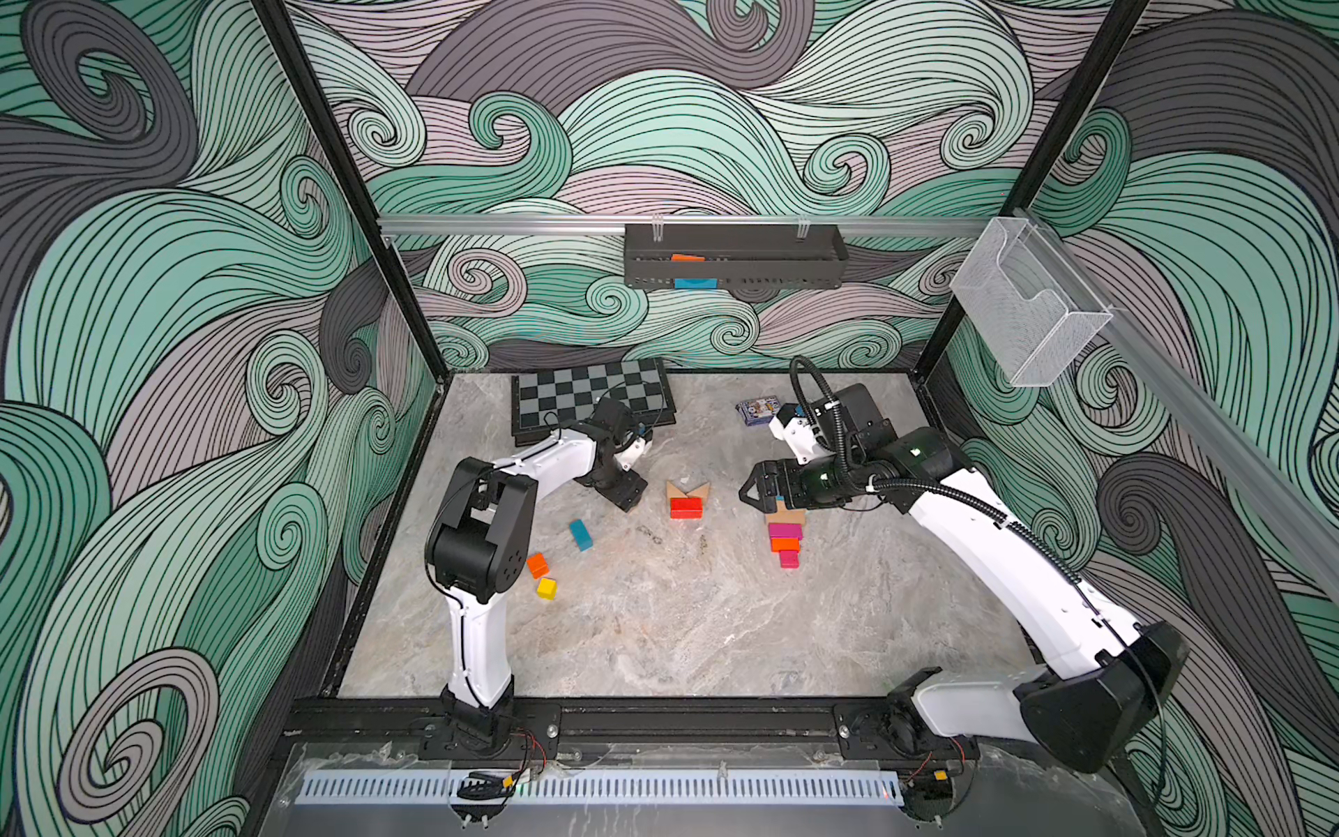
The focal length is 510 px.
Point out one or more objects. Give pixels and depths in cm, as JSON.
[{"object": "red rectangular block", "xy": [681, 508], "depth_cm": 98.3}, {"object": "magenta rectangular block", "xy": [783, 529], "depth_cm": 95.7}, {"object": "teal small block", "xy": [584, 539], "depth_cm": 94.0}, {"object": "clear acrylic holder", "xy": [1025, 300], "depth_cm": 79.5}]
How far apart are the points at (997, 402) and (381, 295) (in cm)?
126.4
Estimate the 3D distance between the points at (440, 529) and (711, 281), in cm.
60.7
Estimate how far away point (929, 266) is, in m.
1.063
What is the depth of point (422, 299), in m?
1.121
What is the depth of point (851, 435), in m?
0.560
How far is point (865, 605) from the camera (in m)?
0.875
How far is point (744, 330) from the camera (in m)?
1.204
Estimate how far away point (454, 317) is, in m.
1.167
